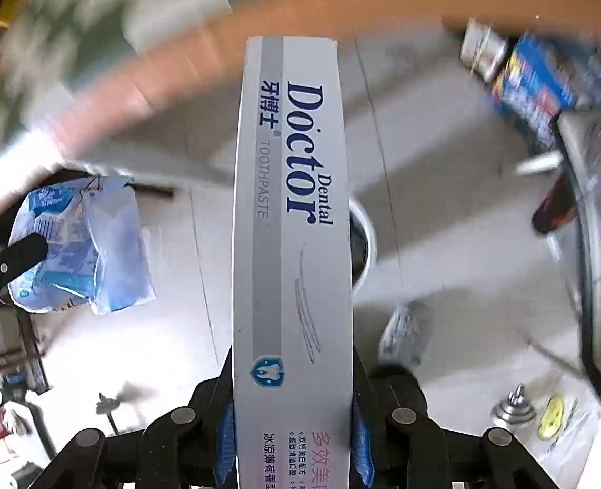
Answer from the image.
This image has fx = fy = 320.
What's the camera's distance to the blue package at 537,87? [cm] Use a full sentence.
From the lens, the blue package at 537,87 is about 48.9 centimetres away.
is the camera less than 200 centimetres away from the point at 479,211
Yep.
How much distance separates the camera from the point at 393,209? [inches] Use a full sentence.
The distance from the camera to the point at 393,209 is 32.7 inches.
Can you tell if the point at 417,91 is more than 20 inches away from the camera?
Yep.
